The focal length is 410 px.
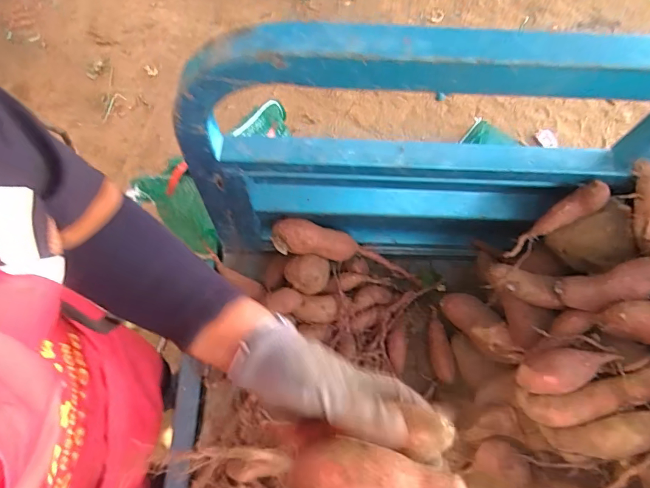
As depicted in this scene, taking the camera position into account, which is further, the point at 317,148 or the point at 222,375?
the point at 222,375

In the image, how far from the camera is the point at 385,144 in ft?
1.682

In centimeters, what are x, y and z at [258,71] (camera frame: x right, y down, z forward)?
(-5.9, -15.3, 36.2)

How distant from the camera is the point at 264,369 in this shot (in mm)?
316

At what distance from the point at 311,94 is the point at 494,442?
1.662 m

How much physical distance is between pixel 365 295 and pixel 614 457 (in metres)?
0.378

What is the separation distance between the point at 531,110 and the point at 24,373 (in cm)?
200.5

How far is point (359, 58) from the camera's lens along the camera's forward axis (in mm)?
352

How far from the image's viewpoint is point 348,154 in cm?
49.7

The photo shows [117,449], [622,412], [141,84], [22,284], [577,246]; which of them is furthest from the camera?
[141,84]

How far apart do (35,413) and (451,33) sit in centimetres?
40.5

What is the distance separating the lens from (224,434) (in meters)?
0.636

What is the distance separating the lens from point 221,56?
14.10 inches

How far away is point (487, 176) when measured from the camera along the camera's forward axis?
1.721 feet

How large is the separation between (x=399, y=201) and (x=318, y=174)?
147 mm

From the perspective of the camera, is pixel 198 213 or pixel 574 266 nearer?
pixel 574 266

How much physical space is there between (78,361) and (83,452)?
0.077m

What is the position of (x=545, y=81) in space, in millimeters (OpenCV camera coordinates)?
(194, -144, 368)

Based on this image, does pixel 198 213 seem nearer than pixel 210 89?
No

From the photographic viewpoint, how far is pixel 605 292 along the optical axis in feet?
1.646

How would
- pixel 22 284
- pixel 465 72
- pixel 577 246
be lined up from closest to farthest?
pixel 22 284, pixel 465 72, pixel 577 246

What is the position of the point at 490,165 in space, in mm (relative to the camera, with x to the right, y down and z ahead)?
(199, -95, 500)

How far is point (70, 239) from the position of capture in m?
0.308
